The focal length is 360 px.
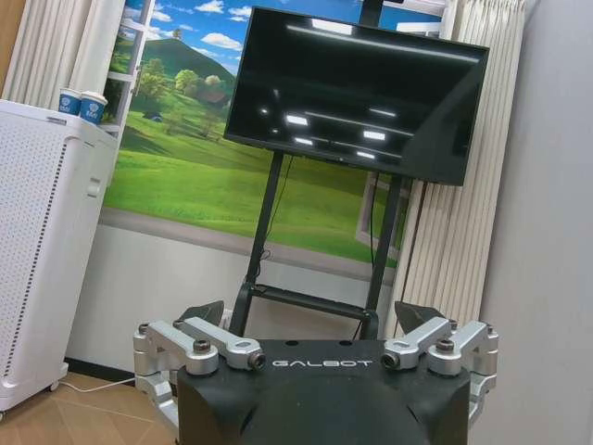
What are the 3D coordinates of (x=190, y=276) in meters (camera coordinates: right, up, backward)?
(-0.465, -0.231, -1.659)

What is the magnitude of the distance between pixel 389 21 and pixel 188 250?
1.405 metres

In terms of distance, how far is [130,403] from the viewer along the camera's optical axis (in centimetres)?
149.5

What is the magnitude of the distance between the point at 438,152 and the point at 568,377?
2.788 ft

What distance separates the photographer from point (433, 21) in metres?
1.671

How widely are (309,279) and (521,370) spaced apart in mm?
861

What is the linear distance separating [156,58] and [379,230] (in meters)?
1.320

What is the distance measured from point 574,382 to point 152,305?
5.179 ft

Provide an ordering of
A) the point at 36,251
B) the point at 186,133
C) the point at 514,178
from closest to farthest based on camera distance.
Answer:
the point at 36,251
the point at 514,178
the point at 186,133

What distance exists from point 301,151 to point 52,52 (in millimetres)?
1183

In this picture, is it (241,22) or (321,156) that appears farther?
(241,22)

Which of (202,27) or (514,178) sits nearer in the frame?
(514,178)

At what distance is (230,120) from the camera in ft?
4.752

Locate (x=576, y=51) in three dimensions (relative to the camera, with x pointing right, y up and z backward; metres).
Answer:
(1.040, 0.641, -1.318)

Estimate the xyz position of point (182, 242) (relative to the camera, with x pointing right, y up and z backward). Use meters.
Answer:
(-0.501, -0.074, -1.666)

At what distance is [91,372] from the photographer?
1638 mm

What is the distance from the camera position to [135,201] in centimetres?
167.6

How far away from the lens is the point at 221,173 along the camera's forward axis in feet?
5.504

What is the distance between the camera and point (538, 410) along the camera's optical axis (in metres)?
1.140

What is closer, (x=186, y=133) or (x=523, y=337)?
(x=523, y=337)

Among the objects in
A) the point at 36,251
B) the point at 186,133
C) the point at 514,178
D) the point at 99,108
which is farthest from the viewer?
the point at 186,133

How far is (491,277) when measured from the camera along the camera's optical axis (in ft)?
5.020

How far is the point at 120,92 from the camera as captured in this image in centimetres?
169.8
